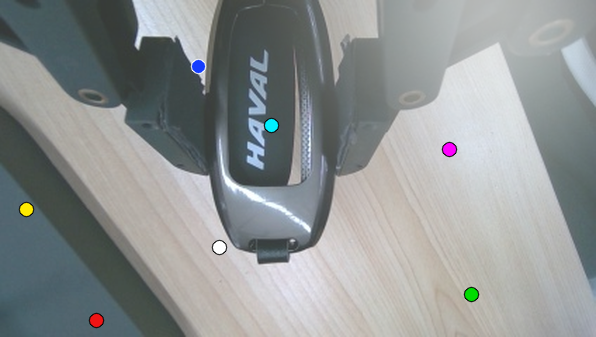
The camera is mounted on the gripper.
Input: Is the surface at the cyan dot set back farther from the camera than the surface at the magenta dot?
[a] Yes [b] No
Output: b
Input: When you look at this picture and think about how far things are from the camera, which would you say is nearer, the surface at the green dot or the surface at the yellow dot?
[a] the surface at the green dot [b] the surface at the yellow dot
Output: b
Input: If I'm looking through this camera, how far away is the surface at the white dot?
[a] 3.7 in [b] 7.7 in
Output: b
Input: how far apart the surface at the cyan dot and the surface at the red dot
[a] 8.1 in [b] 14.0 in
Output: a
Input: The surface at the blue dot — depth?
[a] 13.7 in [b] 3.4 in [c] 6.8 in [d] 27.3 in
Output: c
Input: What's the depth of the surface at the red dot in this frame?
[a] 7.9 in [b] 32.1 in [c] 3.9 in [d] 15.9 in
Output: a
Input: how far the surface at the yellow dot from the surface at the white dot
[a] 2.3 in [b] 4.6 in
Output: b
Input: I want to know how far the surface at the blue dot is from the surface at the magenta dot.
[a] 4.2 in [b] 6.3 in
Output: b
